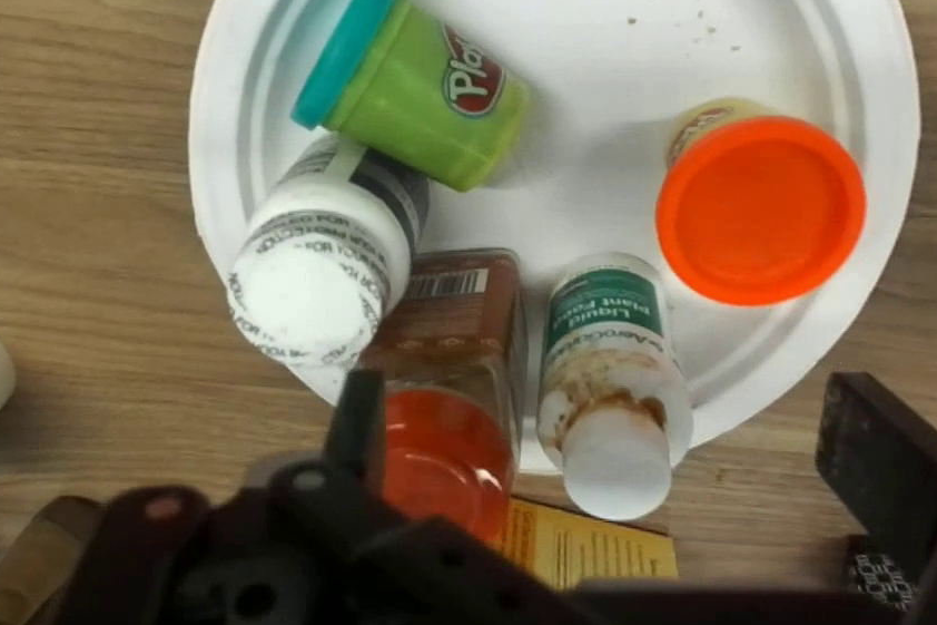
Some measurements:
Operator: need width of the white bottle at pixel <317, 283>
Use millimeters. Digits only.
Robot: 44
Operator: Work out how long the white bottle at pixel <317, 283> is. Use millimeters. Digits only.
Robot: 65
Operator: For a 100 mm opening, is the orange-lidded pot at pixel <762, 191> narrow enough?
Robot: Yes
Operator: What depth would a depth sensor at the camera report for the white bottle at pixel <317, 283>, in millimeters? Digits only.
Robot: 200
